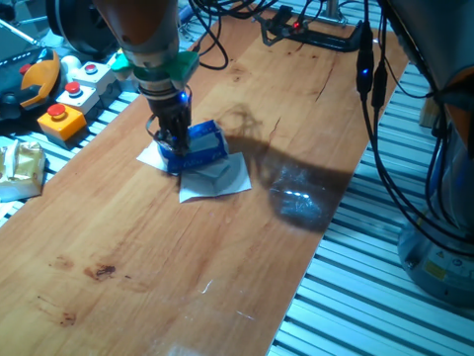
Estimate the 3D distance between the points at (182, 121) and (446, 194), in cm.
53.9
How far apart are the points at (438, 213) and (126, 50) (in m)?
0.572
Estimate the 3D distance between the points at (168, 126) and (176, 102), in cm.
5.7
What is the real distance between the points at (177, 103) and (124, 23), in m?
0.197
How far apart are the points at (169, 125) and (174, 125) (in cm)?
2.0
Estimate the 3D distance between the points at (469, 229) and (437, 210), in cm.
5.4
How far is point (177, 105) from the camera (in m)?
0.875
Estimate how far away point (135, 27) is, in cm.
71.5
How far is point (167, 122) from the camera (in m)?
0.896
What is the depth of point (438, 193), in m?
0.700
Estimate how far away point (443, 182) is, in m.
0.697
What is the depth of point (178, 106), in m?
0.878
